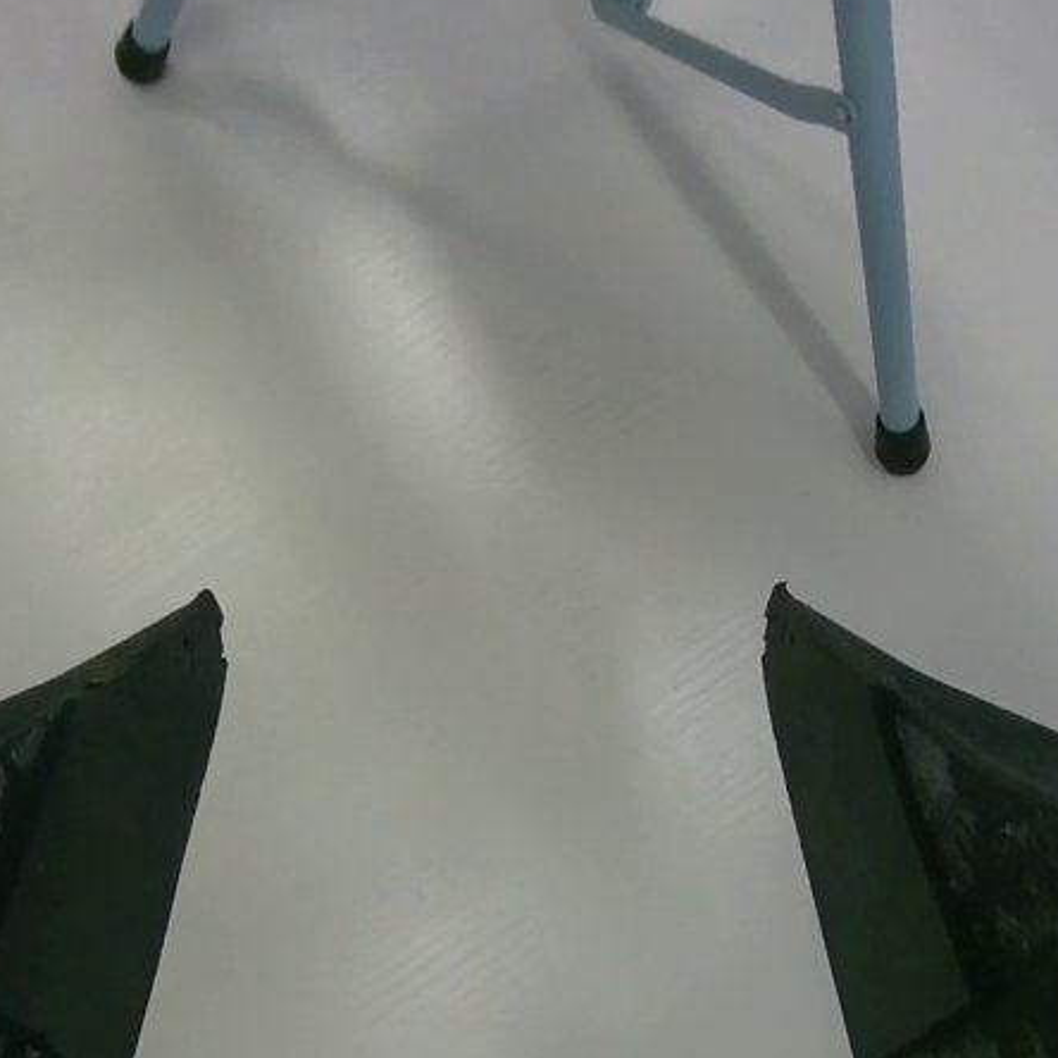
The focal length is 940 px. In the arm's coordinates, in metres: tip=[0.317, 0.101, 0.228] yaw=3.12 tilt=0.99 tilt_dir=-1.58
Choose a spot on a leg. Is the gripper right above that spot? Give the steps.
Leg: at (870, 101)
Going straight down, the gripper lands at: (530, 619)
Error right in the picture ~ 0.095 m
Error up in the picture ~ 0.134 m
Picture right, in the arm's axes = (cos(yaw), sin(yaw)) = (cos(3.12), sin(3.12)) = (-1.000, 0.022)
Picture up, in the arm's axes = (-sin(yaw), cos(yaw)) = (-0.022, -1.000)
Move = error right * picture right + error up * picture up = 0.095 * (-1.000, 0.022) + 0.134 * (-0.022, -1.000) = (-0.098, -0.132) m
Target = tip + move = (0.317, 0.101) + (-0.098, -0.132) = (0.219, -0.031) m
Distance to move = sqrt((-0.098)**2 + (-0.132)**2) = 0.164 m
Lined up (within 0.02 m)? 0.164 >= 0.02, so no
